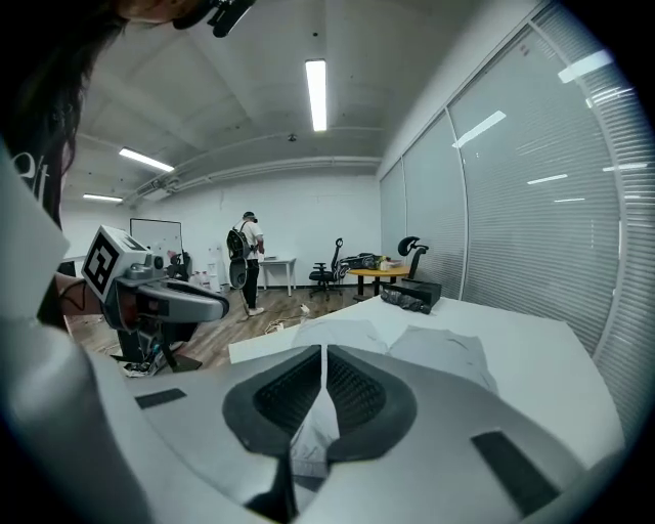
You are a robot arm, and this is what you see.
Give me the range from the camera to the spot at (x=246, y=206). Use m. Roughly is fine. Format: JSON

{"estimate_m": 3.1}

What's the distance from my viewpoint to the spot at (x=201, y=186)? Use m. Roughly is fine. Format: JSON

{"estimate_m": 3.0}

Of the spot at (x=427, y=188) and the spot at (x=357, y=195), which has the smaller depth? Format: JSON

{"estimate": "spot at (x=427, y=188)"}

